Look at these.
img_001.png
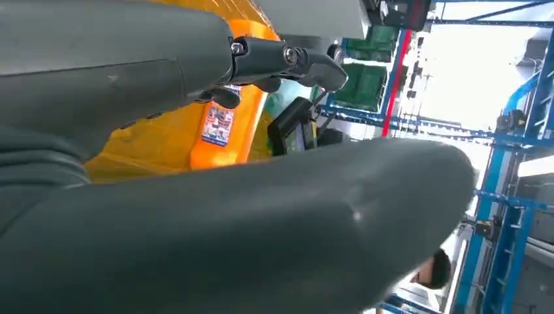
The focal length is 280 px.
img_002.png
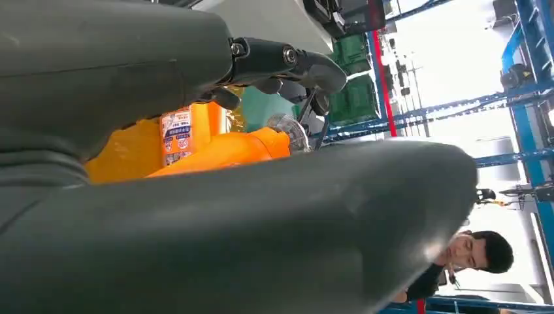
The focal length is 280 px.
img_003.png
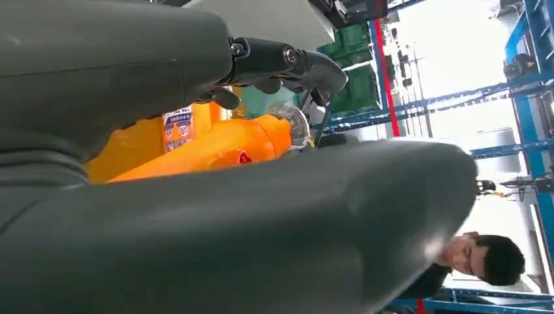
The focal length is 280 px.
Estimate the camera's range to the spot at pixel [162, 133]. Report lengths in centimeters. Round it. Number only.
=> 35
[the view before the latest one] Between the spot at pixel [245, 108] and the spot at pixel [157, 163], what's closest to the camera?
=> spot at pixel [157, 163]
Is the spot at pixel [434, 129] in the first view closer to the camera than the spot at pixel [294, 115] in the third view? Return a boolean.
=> False
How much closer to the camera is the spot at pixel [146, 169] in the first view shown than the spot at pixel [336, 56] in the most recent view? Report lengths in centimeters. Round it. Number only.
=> 197
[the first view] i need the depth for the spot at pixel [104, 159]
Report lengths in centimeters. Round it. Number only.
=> 30
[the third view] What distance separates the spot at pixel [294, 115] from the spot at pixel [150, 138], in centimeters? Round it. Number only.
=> 18
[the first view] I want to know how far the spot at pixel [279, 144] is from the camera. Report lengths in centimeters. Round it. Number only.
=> 64
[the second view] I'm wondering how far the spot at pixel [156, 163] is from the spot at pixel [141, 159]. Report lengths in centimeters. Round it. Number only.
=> 2
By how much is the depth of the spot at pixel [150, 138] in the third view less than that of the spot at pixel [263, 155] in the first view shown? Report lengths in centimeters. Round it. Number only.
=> 31
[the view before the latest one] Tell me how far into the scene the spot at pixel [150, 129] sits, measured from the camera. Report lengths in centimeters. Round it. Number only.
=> 34
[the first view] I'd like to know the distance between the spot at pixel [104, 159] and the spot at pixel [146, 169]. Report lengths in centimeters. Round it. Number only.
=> 6
